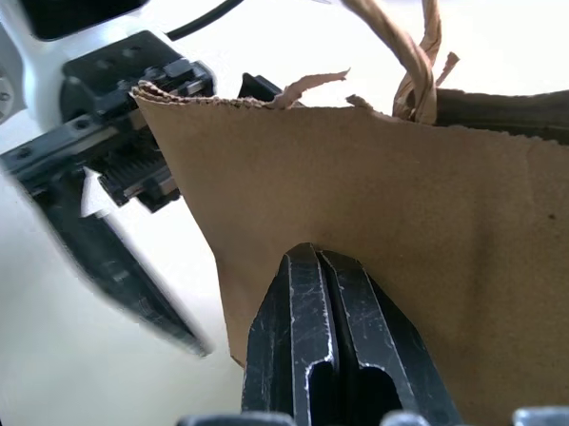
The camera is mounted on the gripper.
What is the distance between the camera and pixel (310,250)? Reply in plain English. Answer: Judging by eye, pixel (310,250) is 9.1cm from the camera.
which one is more distant pixel (470,135) or pixel (278,141)
Reply in plain English. Answer: Of pixel (470,135) and pixel (278,141), the camera is farther from pixel (278,141).
Find the depth of pixel (510,205). Reply in plain English. Answer: Looking through the camera, pixel (510,205) is about 6.6cm away.
Would pixel (514,396) be more than 20cm from the camera in this shot? Reply YES or NO. Answer: NO
Work out how far pixel (310,250) is from pixel (278,141). Reply in plain English. Answer: The Euclidean distance from pixel (310,250) to pixel (278,141) measures 2.7cm.
